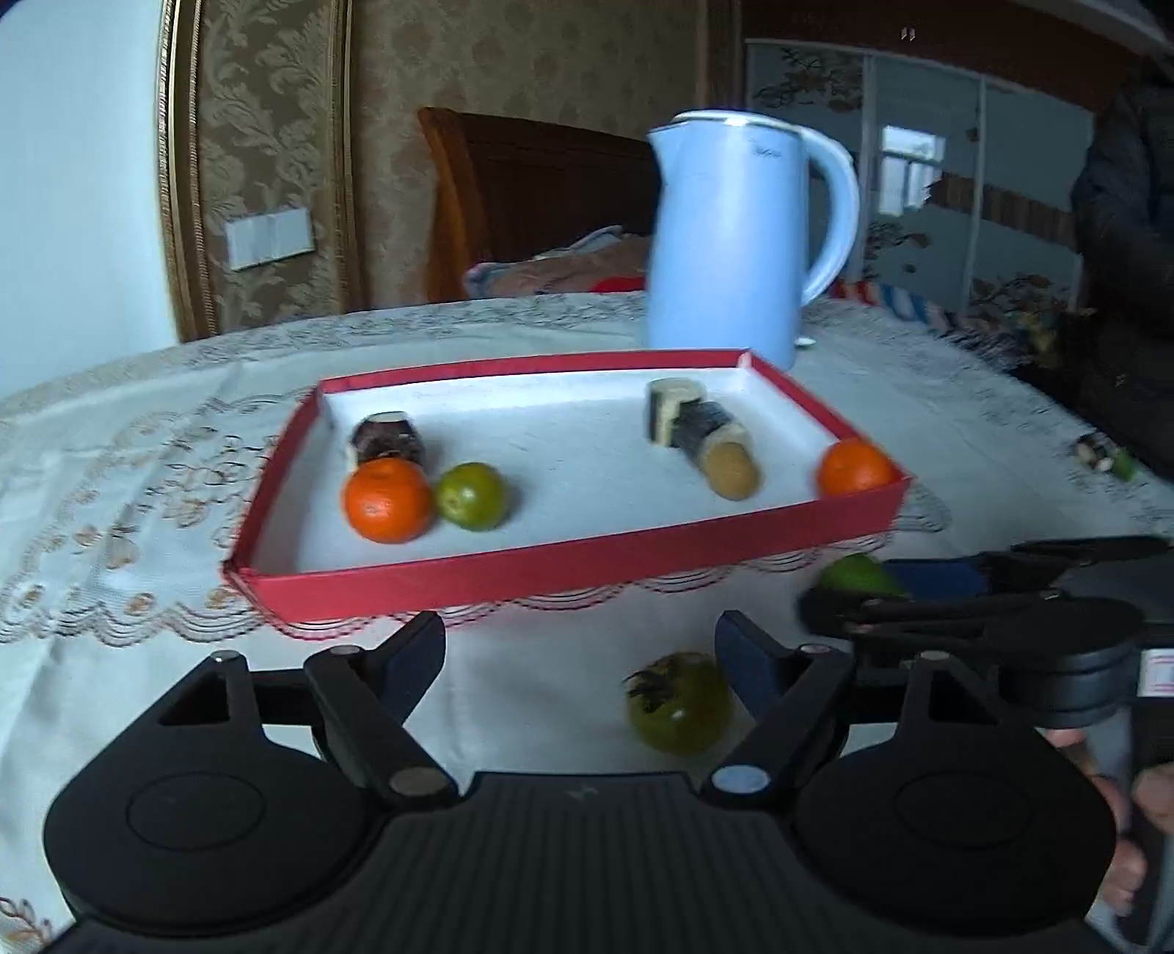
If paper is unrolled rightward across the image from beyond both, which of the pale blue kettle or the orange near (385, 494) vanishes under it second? the pale blue kettle
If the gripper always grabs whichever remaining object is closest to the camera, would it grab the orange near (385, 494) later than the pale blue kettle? no
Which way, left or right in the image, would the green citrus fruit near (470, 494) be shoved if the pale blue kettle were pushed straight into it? left
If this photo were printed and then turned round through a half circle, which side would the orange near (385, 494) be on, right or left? right
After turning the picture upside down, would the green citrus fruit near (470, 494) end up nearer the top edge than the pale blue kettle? yes
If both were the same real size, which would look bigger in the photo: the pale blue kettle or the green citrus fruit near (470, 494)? the green citrus fruit
